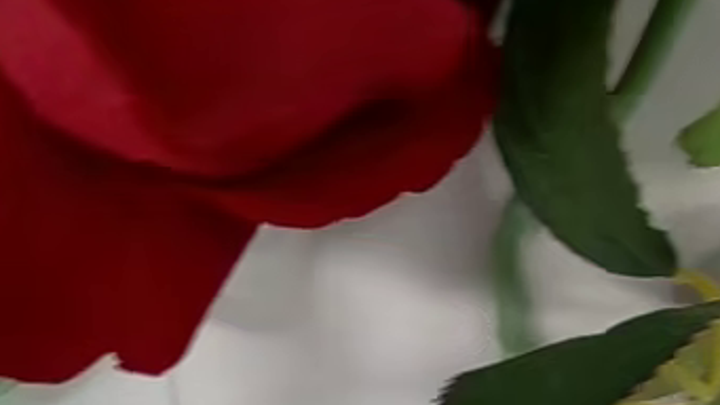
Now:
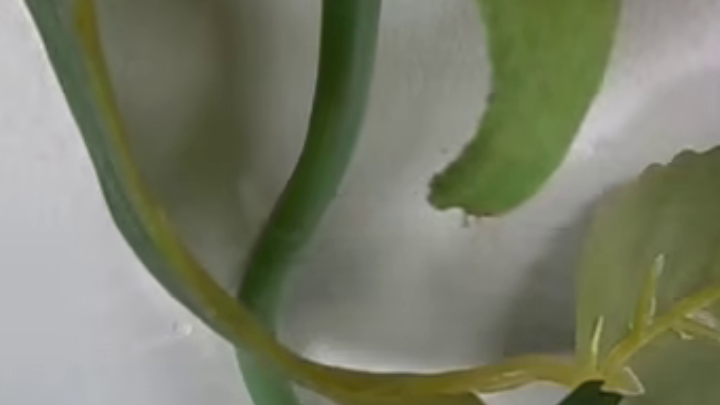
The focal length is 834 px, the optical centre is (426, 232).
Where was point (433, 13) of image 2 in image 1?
[696, 69]
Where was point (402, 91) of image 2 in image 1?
[657, 112]
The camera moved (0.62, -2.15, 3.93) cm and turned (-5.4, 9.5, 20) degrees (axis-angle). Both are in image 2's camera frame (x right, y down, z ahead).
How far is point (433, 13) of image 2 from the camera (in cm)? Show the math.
In image 1: (696, 69)
Lens distortion: small
Without the rotation = (696, 69) rotated by (5.4, -9.5, -20) degrees = (473, -65)
Disparity in y = -65 − 13 = -78 px
Pixels from centre = -65 − 232 = -297 px
Depth = (focal length × move down − pixels from centre × move ahead) ÷ disparity = (834 × (-2.15) − (-297) × 3.93) ÷ (-78) = (-1793.1 − (-1167.21)) ÷ (-78) = -625.89 ÷ (-78) = 8.0 cm
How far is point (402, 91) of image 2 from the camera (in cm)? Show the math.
In image 1: (657, 112)
Lens distortion: small
Without the rotation = (657, 112) rotated by (5.4, -9.5, -20) degrees = (452, -12)
Disparity in y = -12 − 91 = -103 px
Pixels from centre = -12 − 232 = -244 px
Depth = (focal length × move down − pixels from centre × move ahead) ÷ disparity = (834 × (-2.15) − (-244) × 3.93) ÷ (-103) = (-1793.1 − (-958.92)) ÷ (-103) = -834.18 ÷ (-103) = 8.1 cm
